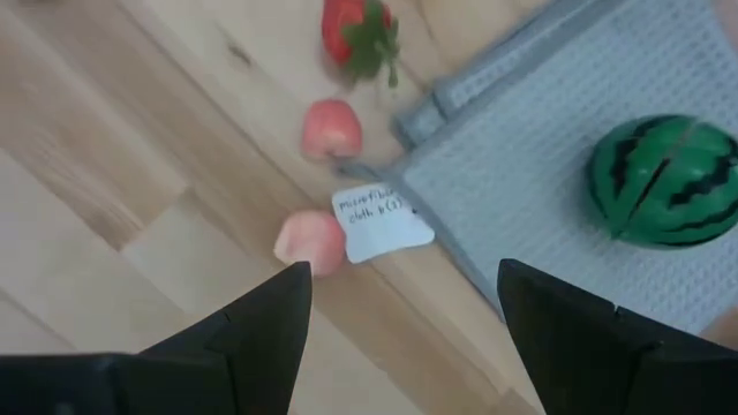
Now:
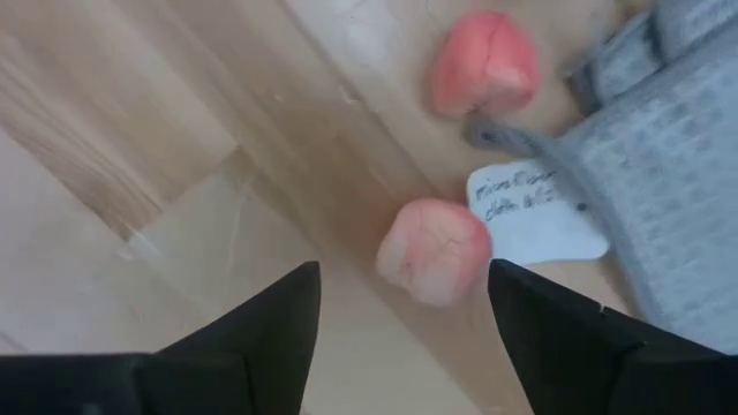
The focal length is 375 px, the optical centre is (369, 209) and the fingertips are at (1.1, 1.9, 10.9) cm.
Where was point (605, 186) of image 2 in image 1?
[423, 196]
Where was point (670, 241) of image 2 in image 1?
[474, 228]
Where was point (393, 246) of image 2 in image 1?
[284, 241]
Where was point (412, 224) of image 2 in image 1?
[294, 227]
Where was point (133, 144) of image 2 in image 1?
[123, 190]
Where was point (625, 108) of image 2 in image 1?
[428, 147]
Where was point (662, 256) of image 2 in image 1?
[471, 239]
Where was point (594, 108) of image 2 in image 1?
[411, 148]
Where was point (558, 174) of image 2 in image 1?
[396, 191]
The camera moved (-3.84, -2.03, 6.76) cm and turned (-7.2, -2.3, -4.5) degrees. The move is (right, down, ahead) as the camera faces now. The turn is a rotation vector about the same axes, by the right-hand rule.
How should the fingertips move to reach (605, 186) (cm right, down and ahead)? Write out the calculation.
Match in image 1: (423, 196)
Lens distortion: small
With the camera's turn undone = (423, 196) rotated by (7.2, 2.3, 4.5) degrees = (442, 153)
Disparity in x = 442 - 605 = -163 px
Pixels from centre = 442 - 369 = 73 px
Depth = (focal length × move right - pixels from centre × move ahead) / disparity = (375 × (-3.84) - 73 × 6.76) / (-163) = (-1440 - 493.48) / (-163) = -1933.48 / (-163) = 11.9 cm
Right of the camera = (x - centre x) × depth / focal length = (605 - 369) × 11.9 / 375 = 7.5 cm
Down from the camera = (y - centre y) × depth / focal length = (186 - 209) × 11.9 / 375 = -0.7 cm
Offset = (right, down, depth) - fingertips = (7.5, -0.7, 11.9) - (1.1, 1.9, 10.9) = (6.4, -2.6, 1.0) cm
Between the fingers? no
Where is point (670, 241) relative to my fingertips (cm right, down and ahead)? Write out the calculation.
Match in image 1: (474, 228)
Lens distortion: small
With the camera's turn undone = (474, 228) rotated by (7.2, 2.3, 4.5) degrees = (490, 190)
Disparity in x = 490 - 670 = -180 px
Pixels from centre = 490 - 369 = 121 px
Depth = (focal length × move right - pixels from centre × move ahead) / disparity = (375 × (-3.84) - 121 × 6.76) / (-180) = (-1440 - 817.96) / (-180) = -2257.96 / (-180) = 12.5 cm
Right of the camera ≈ 10.2 cm
Down from the camera ≈ 1.1 cm
Offset = (right, down, depth) - fingertips = (10.2, 1.1, 12.5) - (1.1, 1.9, 10.9) = (9.1, -0.8, 1.6) cm
Between the fingers? no
